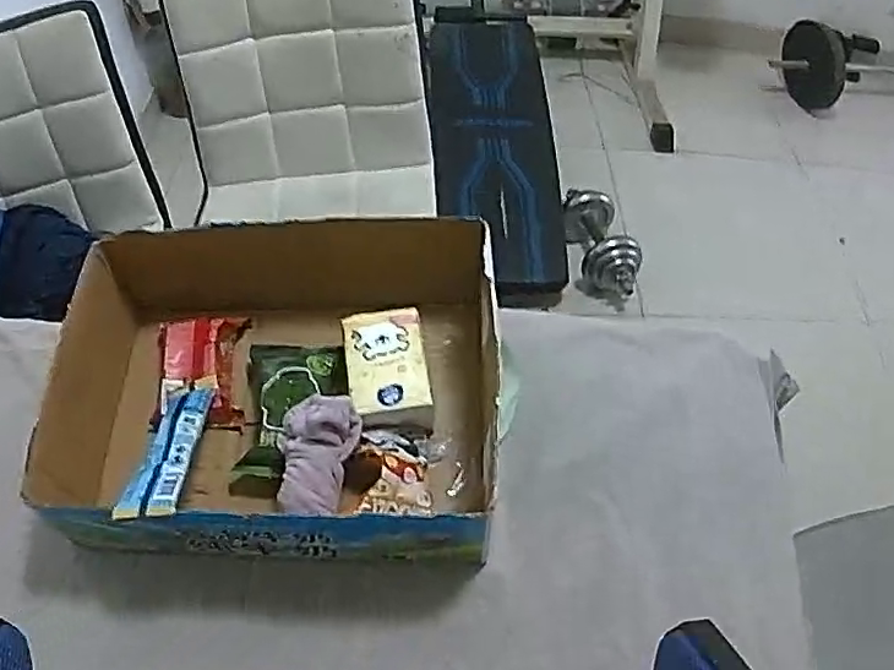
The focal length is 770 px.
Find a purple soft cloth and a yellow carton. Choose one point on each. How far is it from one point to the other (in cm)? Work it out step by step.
Purple soft cloth: pixel (316, 455), depth: about 53.9 cm
Yellow carton: pixel (386, 363), depth: about 58.8 cm
Difference across the image: about 8.5 cm
Depth difference = 58.8 - 53.9 = 4.9 cm
Distance = sqrt(difference across the image^2 + depth difference^2) = sqrt(8.5^2 + 4.9^2) = 9.8 cm
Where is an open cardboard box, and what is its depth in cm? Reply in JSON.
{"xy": [65, 424], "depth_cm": 57.2}
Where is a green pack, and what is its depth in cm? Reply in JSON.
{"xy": [285, 393], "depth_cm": 60.2}
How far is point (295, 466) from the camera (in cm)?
54.1
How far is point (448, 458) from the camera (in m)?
0.596
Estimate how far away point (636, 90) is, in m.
1.900
